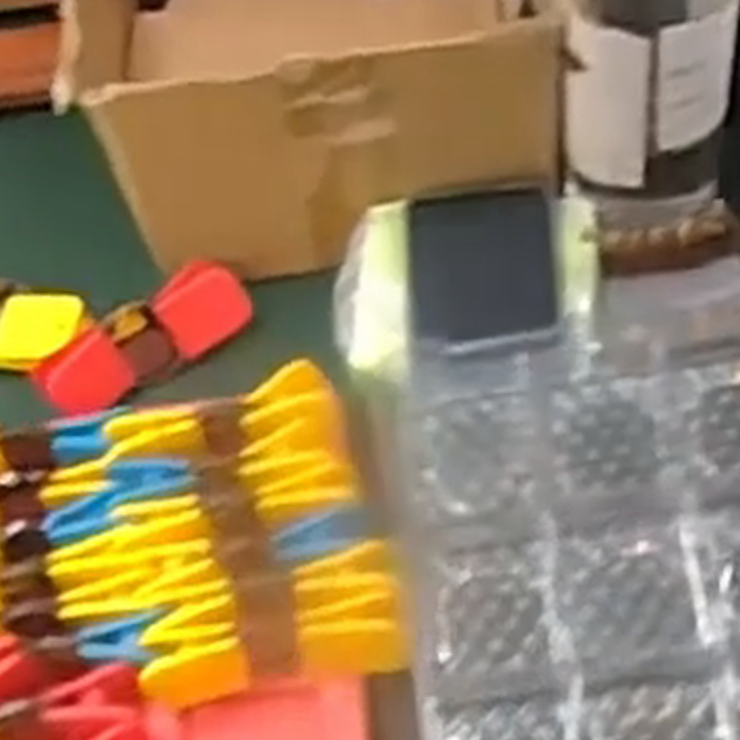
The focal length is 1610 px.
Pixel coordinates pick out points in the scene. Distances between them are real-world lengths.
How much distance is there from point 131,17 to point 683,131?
0.979 ft

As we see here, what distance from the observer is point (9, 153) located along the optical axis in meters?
0.999

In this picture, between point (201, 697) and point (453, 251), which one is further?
point (453, 251)

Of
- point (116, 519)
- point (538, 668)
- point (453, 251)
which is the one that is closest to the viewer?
point (538, 668)

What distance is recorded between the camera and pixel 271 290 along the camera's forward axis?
2.808 feet

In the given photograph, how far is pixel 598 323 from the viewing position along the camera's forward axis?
76.8 centimetres

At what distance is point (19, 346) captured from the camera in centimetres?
83.2

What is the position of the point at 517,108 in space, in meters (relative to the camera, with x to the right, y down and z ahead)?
(0.071, -0.126, 0.779)

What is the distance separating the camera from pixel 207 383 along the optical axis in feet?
2.753

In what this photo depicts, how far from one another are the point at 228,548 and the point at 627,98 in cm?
27.3

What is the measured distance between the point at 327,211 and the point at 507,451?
0.639 feet

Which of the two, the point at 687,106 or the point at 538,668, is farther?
the point at 687,106

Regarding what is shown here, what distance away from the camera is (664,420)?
2.272 feet

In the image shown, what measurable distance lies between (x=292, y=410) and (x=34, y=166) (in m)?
0.342

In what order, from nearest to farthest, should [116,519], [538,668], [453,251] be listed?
[538,668]
[116,519]
[453,251]

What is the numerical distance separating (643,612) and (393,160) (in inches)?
10.56

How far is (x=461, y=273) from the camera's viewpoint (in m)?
0.821

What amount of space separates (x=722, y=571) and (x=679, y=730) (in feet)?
0.222

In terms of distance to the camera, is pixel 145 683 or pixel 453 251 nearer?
pixel 145 683

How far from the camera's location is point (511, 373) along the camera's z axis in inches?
27.71

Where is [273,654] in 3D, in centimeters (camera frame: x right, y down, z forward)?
(-4.2, 12.5, 70.3)

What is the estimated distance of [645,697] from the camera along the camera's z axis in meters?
0.633

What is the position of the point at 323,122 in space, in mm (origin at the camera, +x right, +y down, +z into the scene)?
(-22, -119, 780)
